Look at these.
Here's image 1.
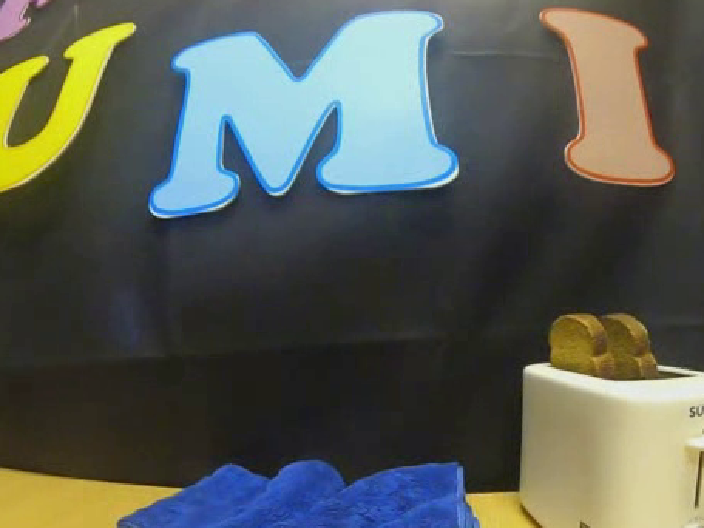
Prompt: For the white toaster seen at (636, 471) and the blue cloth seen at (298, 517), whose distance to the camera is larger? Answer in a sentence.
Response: The more distant is the blue cloth.

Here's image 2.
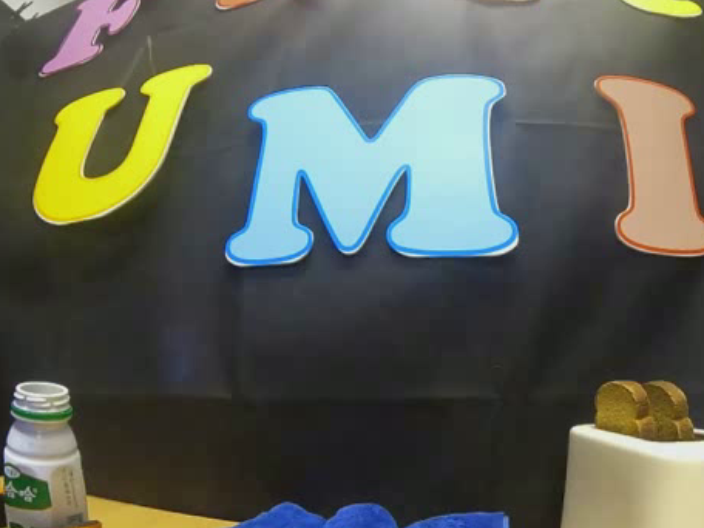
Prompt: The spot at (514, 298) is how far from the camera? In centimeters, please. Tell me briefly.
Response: Depth: 53.4 centimeters.

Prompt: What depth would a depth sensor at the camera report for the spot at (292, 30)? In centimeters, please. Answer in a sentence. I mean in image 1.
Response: It's 60.9 centimeters away.

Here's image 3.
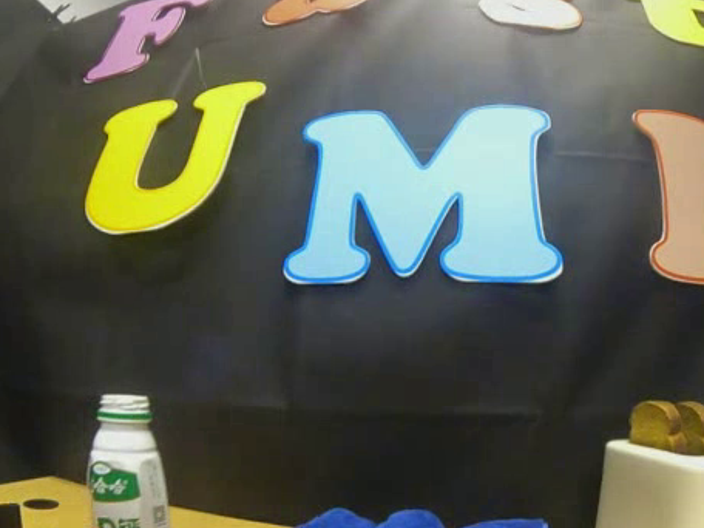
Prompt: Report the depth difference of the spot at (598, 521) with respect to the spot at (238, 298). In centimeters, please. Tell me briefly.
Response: Approximately -24.6 centimeters.

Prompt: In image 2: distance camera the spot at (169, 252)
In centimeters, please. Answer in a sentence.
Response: The depth is 63.7 centimeters.

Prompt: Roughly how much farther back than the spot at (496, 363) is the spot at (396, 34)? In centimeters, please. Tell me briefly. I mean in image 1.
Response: Roughly 9.7 centimeters farther from the camera.

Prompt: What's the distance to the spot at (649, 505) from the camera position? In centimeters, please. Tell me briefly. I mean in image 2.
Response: 25.6 centimeters from the camera.

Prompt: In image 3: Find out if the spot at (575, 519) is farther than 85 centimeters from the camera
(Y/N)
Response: N

